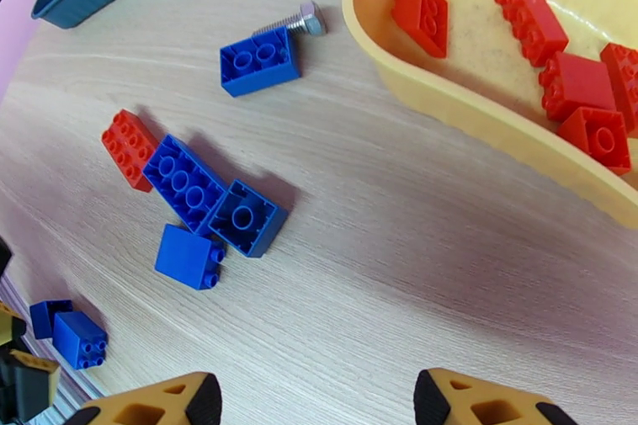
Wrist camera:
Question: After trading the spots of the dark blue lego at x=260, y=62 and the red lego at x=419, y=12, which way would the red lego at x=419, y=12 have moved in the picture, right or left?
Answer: left

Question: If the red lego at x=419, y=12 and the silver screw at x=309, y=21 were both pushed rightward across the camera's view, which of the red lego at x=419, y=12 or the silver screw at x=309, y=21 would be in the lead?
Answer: the red lego

